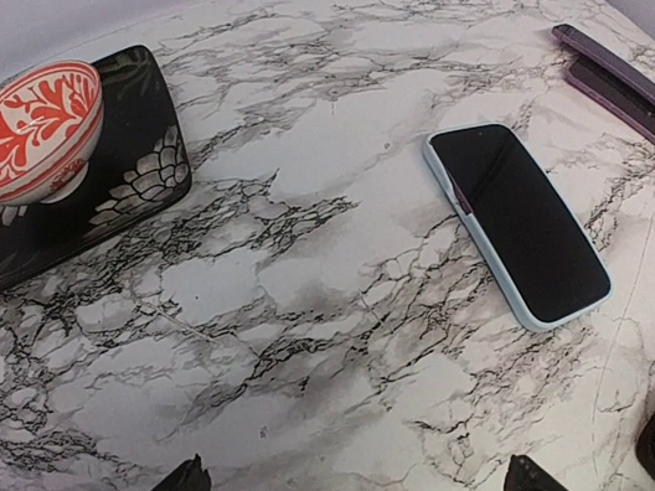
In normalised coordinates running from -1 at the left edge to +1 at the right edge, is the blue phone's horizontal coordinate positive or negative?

Positive.

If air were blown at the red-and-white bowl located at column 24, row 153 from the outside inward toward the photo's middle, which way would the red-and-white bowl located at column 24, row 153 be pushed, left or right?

Right.

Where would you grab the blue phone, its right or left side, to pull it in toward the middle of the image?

Left.

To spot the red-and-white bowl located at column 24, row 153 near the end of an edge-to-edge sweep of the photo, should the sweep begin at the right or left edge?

Right.

